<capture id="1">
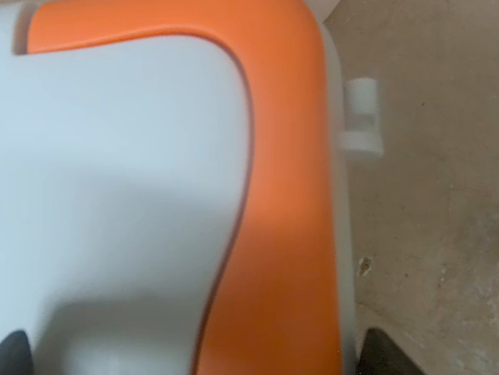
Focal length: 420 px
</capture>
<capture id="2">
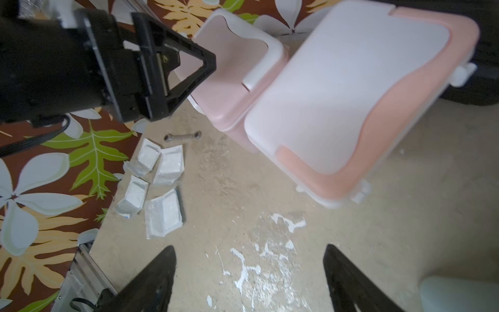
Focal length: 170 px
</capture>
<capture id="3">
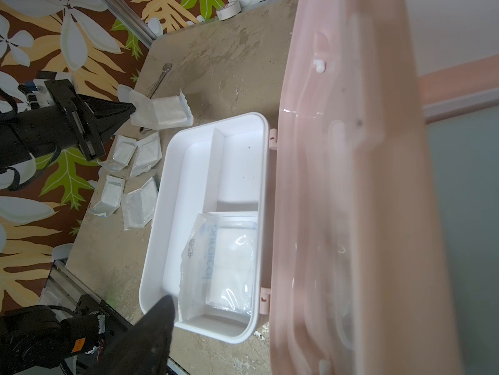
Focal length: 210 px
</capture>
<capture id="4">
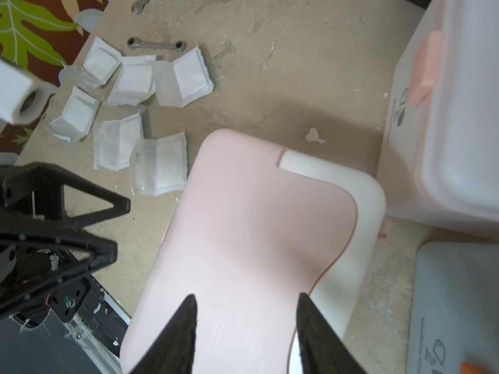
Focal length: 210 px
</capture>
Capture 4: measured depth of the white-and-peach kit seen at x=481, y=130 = 13.7 cm
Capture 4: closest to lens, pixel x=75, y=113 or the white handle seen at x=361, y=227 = The white handle seen at x=361, y=227
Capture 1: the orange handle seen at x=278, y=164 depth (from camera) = 9.1 cm
